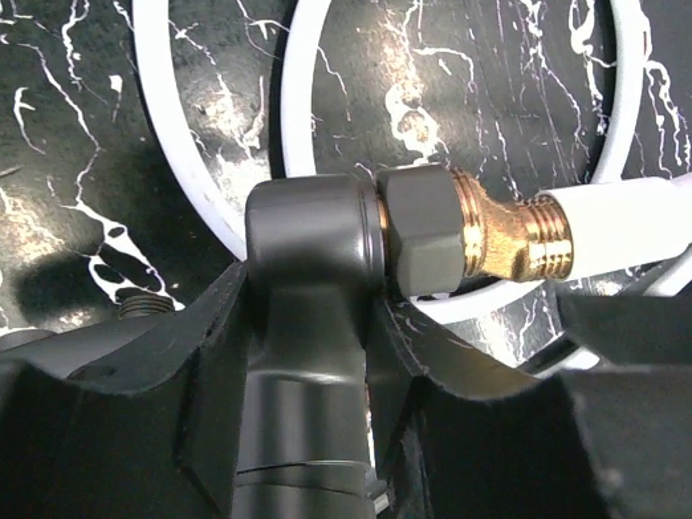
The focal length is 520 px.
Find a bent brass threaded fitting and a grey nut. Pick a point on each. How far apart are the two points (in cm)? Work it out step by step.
Bent brass threaded fitting: at (519, 239), depth ~ 11.4 cm
Grey nut: at (419, 195), depth ~ 10.6 cm
Offset in the image plane ~ 2.5 cm
Depth offset = 11.4 - 10.6 = 0.8 cm
Straight-line distance = sqrt(offset in the image plane**2 + depth offset**2) = sqrt(2.5**2 + 0.8**2) = 2.6 cm
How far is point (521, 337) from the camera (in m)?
0.336
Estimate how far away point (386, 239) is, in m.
0.107
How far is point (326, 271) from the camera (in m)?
0.107
